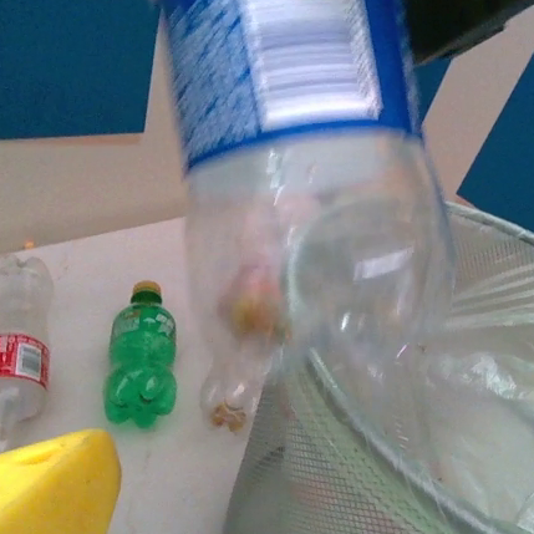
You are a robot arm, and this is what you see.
### Would 'it's to the right of the red-labelled bottle at x=5, y=362' be a correct hint for locating the green bottle at x=140, y=366 in this photo?
yes

### Is the claim 'the red-labelled bottle at x=5, y=362 is not on the left side of the photo' correct?
no

### Sweeping left in the camera image, does the gripper travel toward or away from the green bottle at x=140, y=366?
toward

